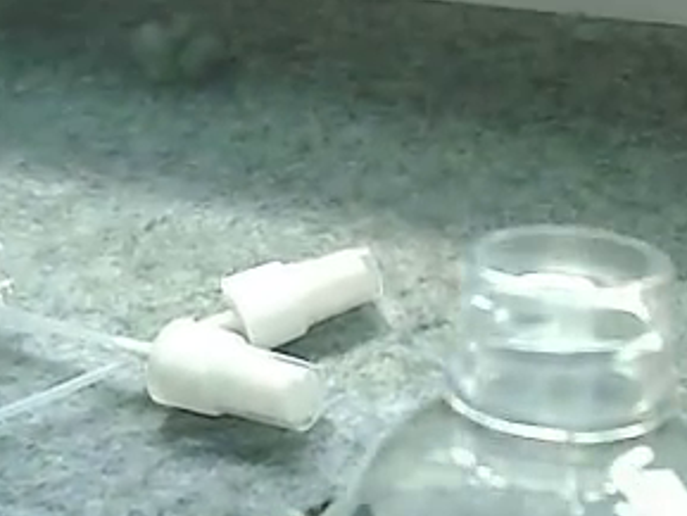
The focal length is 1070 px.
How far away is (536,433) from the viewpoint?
0.341ft

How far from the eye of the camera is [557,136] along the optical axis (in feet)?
1.251

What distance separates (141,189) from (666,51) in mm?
211

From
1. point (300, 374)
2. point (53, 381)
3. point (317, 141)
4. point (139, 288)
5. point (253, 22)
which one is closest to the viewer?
point (300, 374)

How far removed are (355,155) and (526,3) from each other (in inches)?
5.18

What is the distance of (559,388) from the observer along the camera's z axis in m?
0.103

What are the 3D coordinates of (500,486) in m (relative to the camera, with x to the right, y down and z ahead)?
(0.015, 0.022, 0.101)

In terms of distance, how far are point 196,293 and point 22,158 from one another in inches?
4.24

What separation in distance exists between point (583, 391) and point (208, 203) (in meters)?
0.277

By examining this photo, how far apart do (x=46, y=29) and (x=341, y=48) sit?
0.421ft

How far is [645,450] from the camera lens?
0.338ft

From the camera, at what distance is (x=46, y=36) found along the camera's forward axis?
0.476 meters

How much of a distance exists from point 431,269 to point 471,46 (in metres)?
0.146

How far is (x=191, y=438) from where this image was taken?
283 mm

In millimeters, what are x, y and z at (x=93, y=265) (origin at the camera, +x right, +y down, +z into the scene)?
(-76, 3, 347)

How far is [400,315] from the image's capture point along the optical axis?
31.4 cm

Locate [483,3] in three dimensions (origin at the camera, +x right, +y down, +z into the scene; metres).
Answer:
(0.062, -0.111, 0.472)

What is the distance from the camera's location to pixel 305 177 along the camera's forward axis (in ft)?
1.236

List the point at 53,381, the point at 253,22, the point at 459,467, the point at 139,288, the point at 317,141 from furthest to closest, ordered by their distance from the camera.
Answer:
the point at 253,22, the point at 317,141, the point at 139,288, the point at 53,381, the point at 459,467

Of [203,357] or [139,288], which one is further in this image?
[139,288]

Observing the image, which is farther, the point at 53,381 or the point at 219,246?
the point at 219,246

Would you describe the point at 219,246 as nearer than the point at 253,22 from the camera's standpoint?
Yes

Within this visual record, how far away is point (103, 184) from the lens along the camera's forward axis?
38.3 cm
